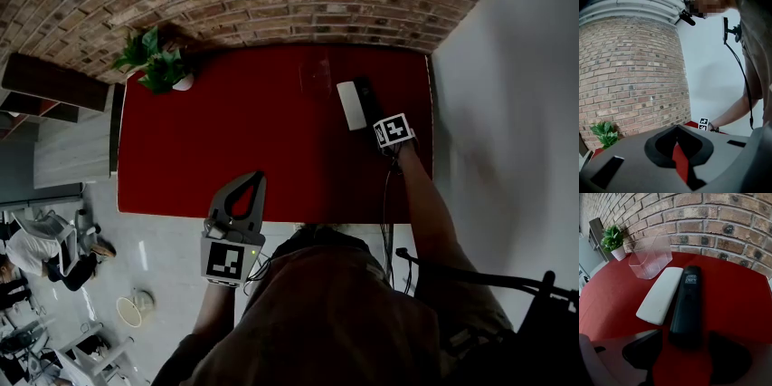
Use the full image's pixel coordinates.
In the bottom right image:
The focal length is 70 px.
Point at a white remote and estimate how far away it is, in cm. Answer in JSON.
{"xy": [659, 295], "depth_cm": 15.0}
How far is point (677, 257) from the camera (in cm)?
28.0
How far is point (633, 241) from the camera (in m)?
0.401
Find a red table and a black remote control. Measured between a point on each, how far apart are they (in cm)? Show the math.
Red table: pixel (738, 295), depth ~ 14.7 cm
Black remote control: pixel (687, 302), depth ~ 12.9 cm
Offset across the image ~ 12.5 cm
Depth offset = 14.7 - 12.9 = 1.8 cm
Total distance = sqrt(offset across the image**2 + depth offset**2) = sqrt(12.5**2 + 1.8**2) = 12.6 cm
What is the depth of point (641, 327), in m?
0.125
